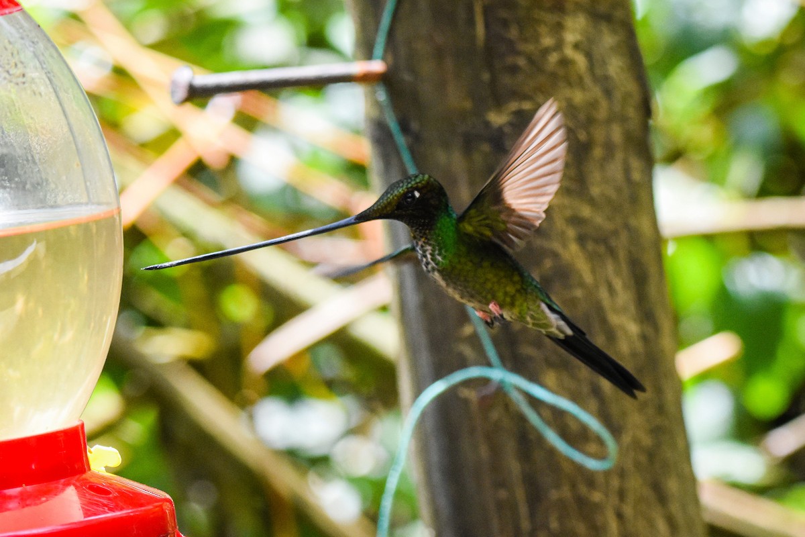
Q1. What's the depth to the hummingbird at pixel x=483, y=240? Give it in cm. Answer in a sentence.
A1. I'd estimate 57.3 centimeters.

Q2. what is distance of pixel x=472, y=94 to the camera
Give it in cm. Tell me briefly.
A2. About 61.8 centimeters.

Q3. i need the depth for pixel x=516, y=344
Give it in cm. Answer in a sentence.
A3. The depth is 63.3 centimeters.

